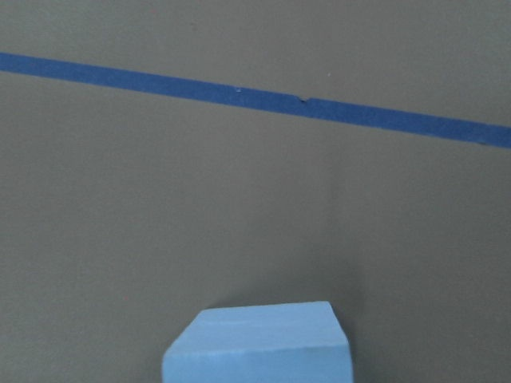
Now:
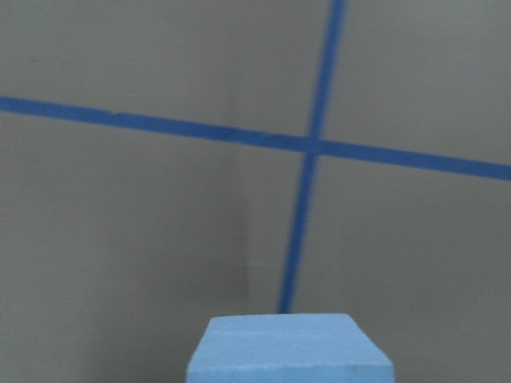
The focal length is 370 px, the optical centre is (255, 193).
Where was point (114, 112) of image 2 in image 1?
[304, 96]
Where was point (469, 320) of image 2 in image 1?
out of view
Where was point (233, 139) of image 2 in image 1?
[476, 136]
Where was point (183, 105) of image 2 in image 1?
[402, 87]
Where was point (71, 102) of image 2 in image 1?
[245, 81]
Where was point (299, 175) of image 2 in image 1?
out of view
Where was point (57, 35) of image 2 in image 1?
out of view
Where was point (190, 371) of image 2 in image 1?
moved
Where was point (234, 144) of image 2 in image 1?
[477, 143]
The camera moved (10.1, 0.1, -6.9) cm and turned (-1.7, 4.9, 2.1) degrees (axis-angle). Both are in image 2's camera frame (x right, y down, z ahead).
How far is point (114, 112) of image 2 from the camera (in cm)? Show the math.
Match in image 1: (304, 96)
Lens distortion: small
Without the rotation = (304, 96) rotated by (1.7, -4.9, -2.1) degrees = (269, 84)
Parallax in x = 269 - 114 = 155 px
Pixels from centre = 269 - 255 = 14 px
Depth = (focal length · move right - pixels from centre · move ahead) / parallax = (370 · 10.1 - 14 · (-6.9)) / 155 = (3737 - (-96.6)) / 155 = 3833.6 / 155 = 24.7 cm
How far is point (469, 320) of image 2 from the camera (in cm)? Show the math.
Match in image 1: out of view, so can't triangulate
Depth ≈ 24.6 cm
